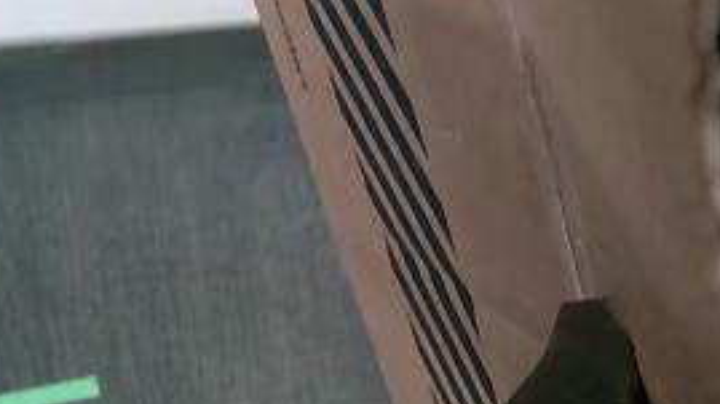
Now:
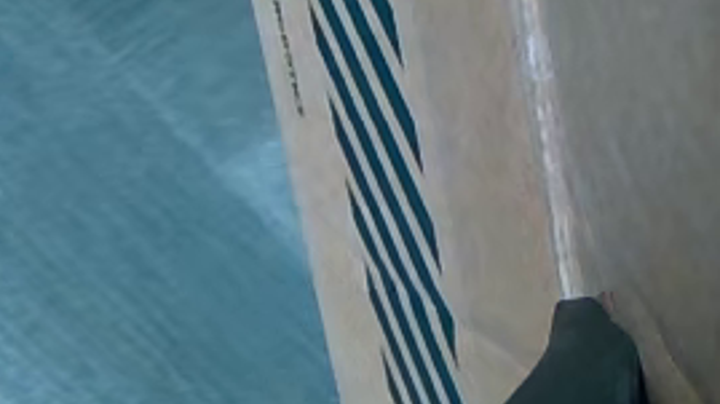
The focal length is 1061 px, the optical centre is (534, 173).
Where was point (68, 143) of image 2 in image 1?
out of view
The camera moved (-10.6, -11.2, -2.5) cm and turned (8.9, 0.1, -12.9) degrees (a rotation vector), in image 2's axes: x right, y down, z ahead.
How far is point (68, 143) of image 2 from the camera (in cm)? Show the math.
Match in image 1: out of view, so can't triangulate
Depth ≈ 39.0 cm
